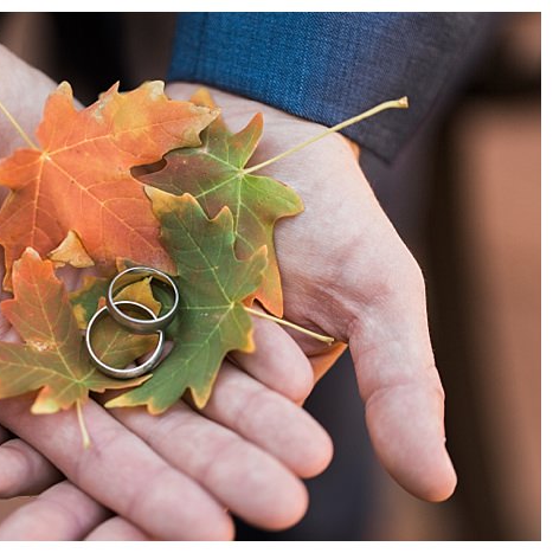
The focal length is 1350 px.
open gripper how much for the silver ring at column 132, row 370 in centimetres? Reply in plain English.

In reality, the silver ring at column 132, row 370 is 2.1 cm wide.

Next: overall length of the pair of rings. (Unit: centimetres) Reply in plain English.

Measured along its longest side, the pair of rings is about 3.2 cm.

How far do you reckon the blue suit jacket sleeve at column 328, row 63 is from the pile of autumn leaves at column 122, row 233 in centimetres? Reply in plain English.

The direct distance between the blue suit jacket sleeve at column 328, row 63 and the pile of autumn leaves at column 122, row 233 works out to 9.7 cm.

